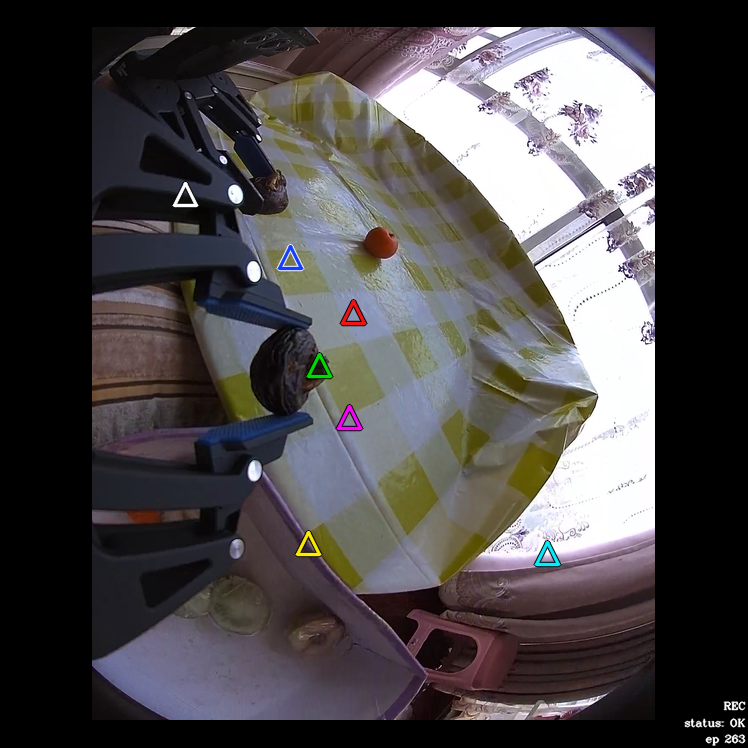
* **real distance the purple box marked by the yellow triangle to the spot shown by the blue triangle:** 243 millimetres
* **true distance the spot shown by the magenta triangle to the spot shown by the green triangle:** 102 millimetres
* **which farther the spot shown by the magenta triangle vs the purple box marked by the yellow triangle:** The spot shown by the magenta triangle
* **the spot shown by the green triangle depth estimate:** 113 millimetres
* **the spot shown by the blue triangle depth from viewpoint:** 238 millimetres
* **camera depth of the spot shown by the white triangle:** 44 millimetres
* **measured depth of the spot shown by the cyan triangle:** 629 millimetres
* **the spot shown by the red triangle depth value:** 263 millimetres
